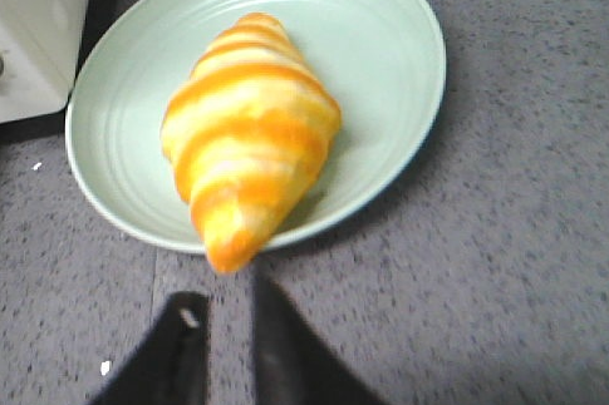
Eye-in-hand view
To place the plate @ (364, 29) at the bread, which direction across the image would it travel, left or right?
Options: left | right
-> left
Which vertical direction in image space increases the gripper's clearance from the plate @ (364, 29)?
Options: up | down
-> down
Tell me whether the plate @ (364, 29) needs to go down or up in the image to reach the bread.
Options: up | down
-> down
